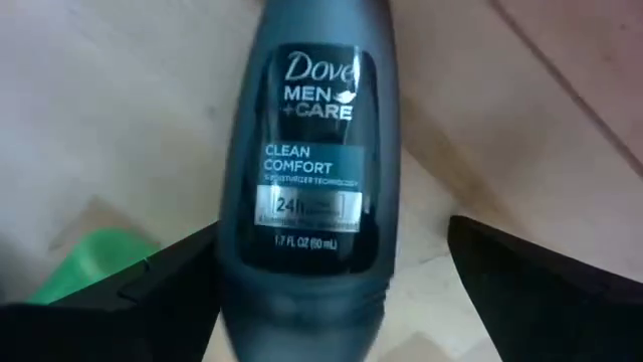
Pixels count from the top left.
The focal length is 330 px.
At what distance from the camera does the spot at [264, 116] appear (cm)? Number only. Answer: 7.9
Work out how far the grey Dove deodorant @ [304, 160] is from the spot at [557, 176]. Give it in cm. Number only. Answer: 8.5
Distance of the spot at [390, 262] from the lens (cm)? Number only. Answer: 8.6
